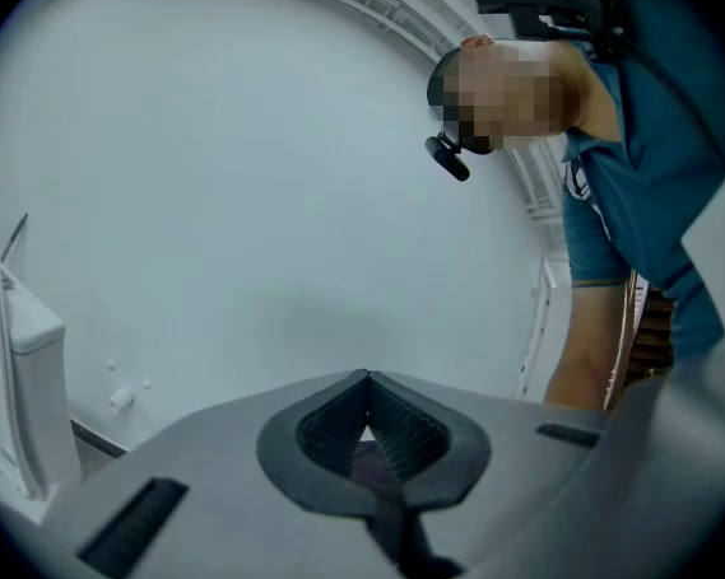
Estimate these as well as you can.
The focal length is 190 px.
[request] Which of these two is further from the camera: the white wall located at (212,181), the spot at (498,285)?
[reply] spot at (498,285)
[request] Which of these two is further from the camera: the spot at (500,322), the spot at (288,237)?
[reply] spot at (500,322)
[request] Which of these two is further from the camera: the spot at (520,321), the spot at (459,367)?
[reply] spot at (520,321)
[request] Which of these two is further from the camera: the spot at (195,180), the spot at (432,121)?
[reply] spot at (432,121)
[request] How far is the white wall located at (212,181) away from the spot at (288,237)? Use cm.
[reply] 32.1
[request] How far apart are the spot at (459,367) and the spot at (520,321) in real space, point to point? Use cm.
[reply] 111.4
